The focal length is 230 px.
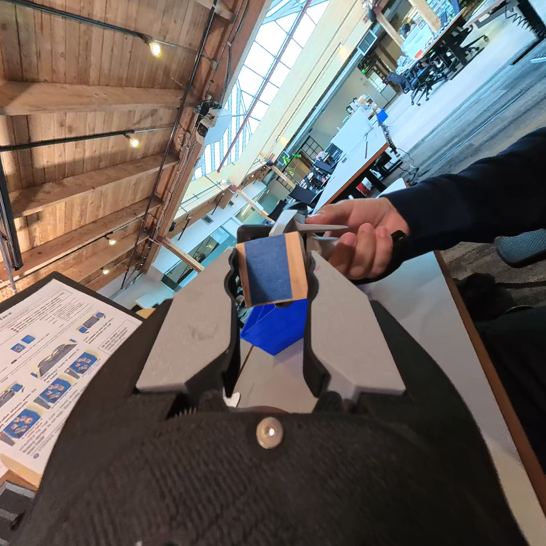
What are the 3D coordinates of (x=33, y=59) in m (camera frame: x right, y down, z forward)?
(-2.128, -1.896, 2.035)

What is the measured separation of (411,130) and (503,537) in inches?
217.57

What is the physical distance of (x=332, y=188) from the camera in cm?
207.8

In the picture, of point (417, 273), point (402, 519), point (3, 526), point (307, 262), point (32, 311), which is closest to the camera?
point (402, 519)

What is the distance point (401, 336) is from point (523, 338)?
1.362 ft

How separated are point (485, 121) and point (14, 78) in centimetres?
436.0

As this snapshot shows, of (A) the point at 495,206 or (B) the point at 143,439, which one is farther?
(A) the point at 495,206

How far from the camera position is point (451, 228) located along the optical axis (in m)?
0.26

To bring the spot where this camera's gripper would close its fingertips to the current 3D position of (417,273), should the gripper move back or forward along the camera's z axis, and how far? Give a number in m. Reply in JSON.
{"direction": "forward", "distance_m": 0.208}

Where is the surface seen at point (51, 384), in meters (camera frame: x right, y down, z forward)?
(-0.422, 0.212, 0.437)

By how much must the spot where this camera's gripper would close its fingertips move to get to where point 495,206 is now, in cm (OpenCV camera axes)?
(24.7, -6.0, 10.1)

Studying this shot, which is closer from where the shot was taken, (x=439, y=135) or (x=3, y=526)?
(x=3, y=526)

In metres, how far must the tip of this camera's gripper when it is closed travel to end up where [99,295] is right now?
0.61

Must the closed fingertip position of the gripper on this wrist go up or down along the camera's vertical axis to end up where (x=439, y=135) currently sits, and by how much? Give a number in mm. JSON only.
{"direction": "up", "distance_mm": 1777}

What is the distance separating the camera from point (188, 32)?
10.331 feet

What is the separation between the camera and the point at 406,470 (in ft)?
0.15

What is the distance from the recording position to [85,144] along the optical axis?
10.045 feet

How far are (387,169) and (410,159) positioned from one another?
40.0 centimetres

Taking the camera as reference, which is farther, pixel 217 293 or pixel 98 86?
pixel 98 86

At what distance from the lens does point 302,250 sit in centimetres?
13.2

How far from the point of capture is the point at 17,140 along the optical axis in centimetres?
235.8

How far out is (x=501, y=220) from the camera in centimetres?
25.6

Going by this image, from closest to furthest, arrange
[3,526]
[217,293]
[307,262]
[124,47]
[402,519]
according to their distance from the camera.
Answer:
1. [402,519]
2. [217,293]
3. [307,262]
4. [3,526]
5. [124,47]

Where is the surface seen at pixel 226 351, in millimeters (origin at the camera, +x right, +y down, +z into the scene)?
(-15, 25, 72)

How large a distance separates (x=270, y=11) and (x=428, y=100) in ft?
11.72

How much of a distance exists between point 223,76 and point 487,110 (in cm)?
368.3

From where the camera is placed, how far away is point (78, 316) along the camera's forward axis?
0.53 meters
